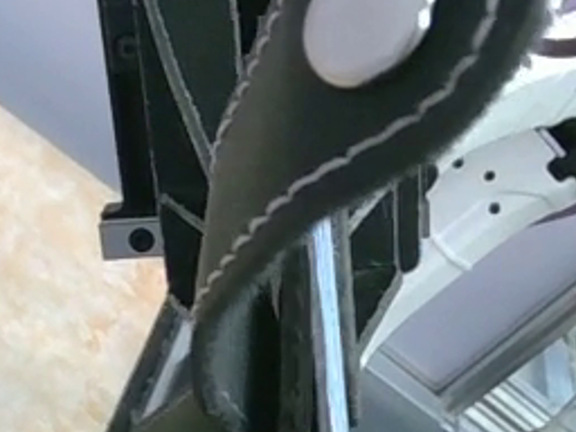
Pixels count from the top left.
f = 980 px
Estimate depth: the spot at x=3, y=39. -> 0.904 m.
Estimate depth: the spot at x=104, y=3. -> 0.223 m.
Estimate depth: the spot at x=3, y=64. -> 0.910 m.
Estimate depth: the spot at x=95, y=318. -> 0.744 m.
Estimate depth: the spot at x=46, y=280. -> 0.739 m.
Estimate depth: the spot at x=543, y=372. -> 1.186 m.
